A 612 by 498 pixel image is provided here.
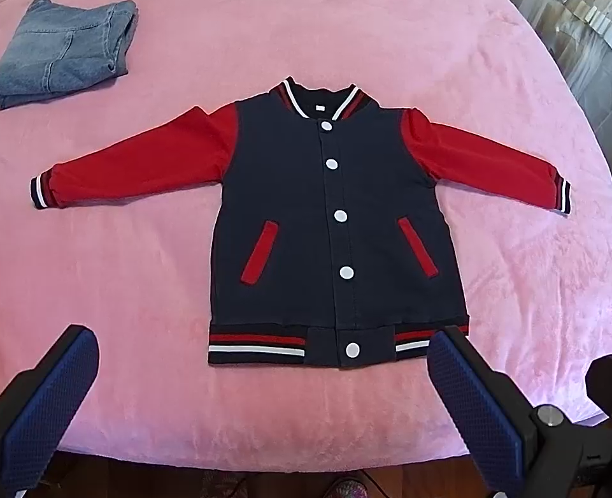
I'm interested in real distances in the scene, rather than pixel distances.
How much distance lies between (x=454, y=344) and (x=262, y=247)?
0.37m

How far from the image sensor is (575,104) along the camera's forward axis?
675 millimetres

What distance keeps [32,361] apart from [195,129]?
1.252ft

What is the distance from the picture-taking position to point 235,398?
397mm

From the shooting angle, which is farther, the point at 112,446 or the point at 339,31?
the point at 339,31

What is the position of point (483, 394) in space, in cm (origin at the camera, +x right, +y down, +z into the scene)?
(4.4, 3.6, 8.5)

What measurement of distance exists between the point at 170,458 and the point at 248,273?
0.791 feet

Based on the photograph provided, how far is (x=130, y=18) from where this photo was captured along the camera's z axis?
0.63 m

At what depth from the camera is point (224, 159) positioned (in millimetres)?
509

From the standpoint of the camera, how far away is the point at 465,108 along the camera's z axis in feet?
2.03

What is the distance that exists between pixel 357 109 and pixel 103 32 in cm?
49.5

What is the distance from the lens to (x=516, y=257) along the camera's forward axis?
19.88 inches

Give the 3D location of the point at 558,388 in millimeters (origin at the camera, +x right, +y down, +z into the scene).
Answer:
(351, 195, 435)

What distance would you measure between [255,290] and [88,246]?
22.3 cm

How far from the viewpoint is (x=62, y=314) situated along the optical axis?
0.41 m

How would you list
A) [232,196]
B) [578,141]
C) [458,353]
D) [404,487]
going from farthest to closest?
[404,487] > [578,141] > [232,196] > [458,353]

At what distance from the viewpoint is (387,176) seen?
1.735ft

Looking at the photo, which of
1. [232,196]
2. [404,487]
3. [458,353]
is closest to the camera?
[458,353]

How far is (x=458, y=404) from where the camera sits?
0.321 ft

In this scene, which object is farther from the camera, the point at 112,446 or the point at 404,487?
the point at 404,487

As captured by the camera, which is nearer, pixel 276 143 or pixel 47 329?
pixel 47 329

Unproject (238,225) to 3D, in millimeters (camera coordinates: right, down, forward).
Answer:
(-82, -28, 473)

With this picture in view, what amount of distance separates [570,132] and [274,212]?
2.037 ft
